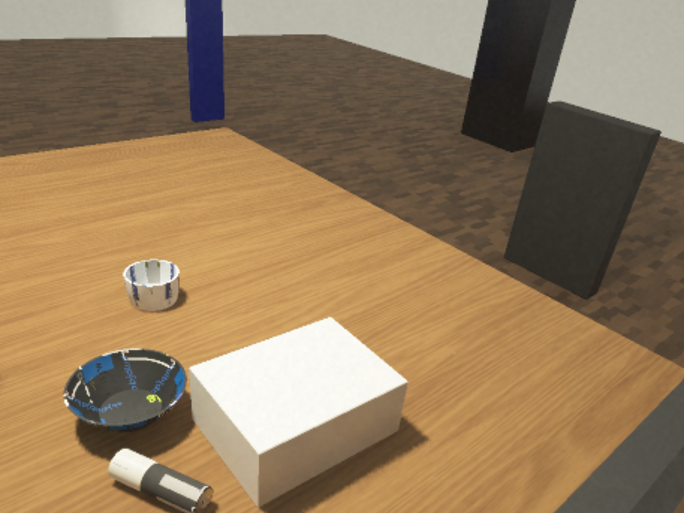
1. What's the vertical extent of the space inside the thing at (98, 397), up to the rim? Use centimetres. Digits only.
2.6
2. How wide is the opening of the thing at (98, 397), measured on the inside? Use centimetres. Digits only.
8.3
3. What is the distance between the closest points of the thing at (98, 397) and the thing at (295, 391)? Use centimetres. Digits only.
0.5
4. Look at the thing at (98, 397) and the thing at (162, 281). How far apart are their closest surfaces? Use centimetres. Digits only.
9.6
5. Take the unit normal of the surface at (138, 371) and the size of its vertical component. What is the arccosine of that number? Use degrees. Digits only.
52
